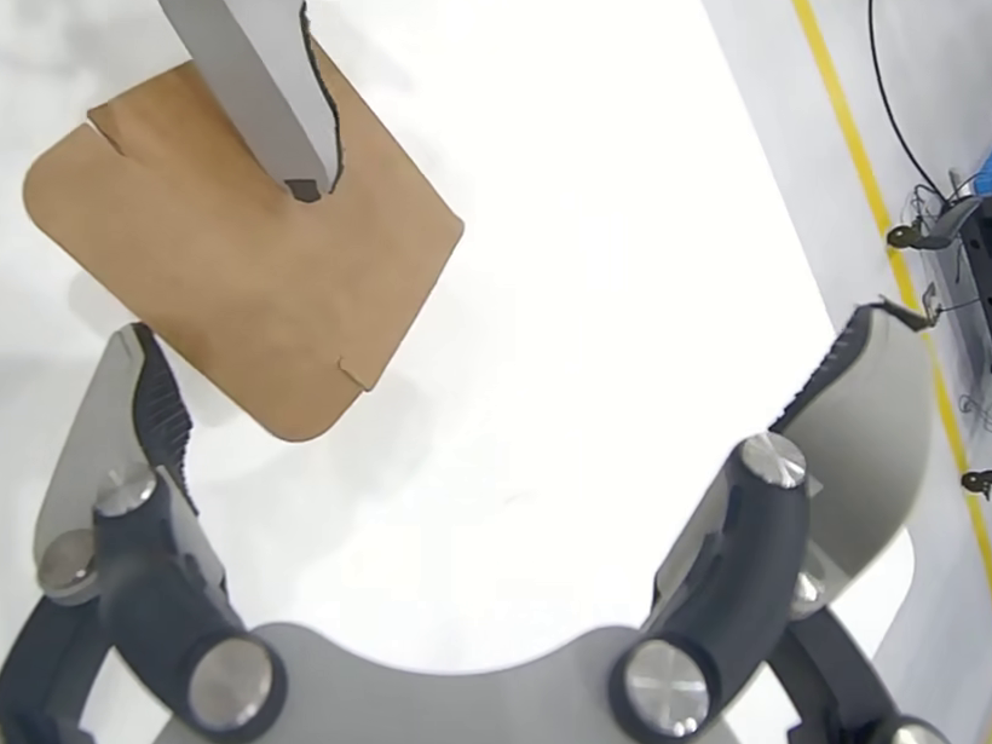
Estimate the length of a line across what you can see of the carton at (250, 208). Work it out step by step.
True size ≈ 8.6 cm
Endpoints: (131, 89), (394, 353)
Apparent size = √((394 − 131)² + (353 − 89)²) = 373 px
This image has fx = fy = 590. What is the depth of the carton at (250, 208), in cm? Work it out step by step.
Distance = focal length × true size ÷ apparent size = 590 × 8.6 ÷ 373 = 13.6 cm
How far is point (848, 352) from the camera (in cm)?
8.4
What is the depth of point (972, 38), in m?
2.453
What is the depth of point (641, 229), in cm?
34.6
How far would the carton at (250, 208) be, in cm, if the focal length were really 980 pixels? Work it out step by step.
Distance = focal length × true size ÷ apparent size = 980 × 8.6 ÷ 373 = 22.6 cm
